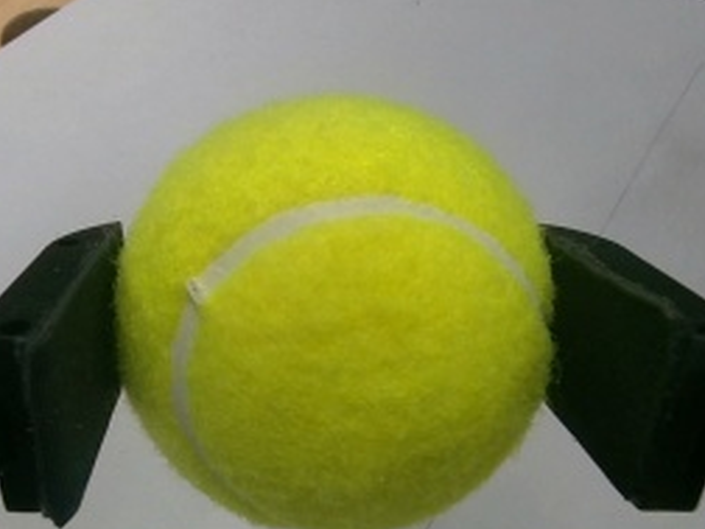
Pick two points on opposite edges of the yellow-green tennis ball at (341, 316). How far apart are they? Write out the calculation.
Real size ≈ 6.6 cm
Edge pixels: (118, 316), (546, 316)
Size in the image = 546 - 118 = 428 px
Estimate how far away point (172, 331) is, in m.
0.086
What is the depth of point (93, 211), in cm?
26.6
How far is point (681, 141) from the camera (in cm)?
30.6
